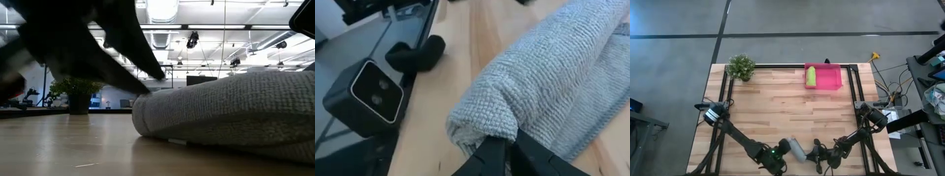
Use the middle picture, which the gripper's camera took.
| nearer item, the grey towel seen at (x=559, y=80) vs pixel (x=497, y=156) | pixel (x=497, y=156) |
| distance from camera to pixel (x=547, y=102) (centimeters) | 11.0 |
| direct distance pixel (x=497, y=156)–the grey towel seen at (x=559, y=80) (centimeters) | 6.2 |
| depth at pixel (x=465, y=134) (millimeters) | 100 |
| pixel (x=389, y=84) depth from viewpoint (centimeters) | 18.5 |
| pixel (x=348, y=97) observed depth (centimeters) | 15.1 |
